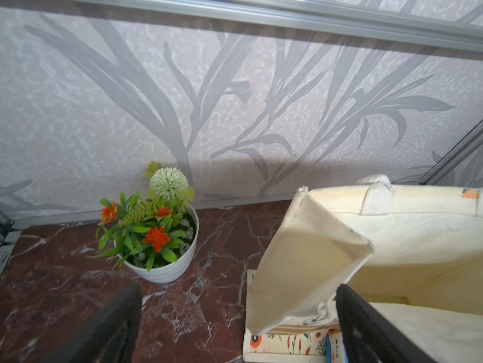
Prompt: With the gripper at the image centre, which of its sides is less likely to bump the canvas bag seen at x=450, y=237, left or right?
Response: left

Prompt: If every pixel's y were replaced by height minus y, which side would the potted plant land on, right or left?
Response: left

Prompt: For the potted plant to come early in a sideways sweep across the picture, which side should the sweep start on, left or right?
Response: left

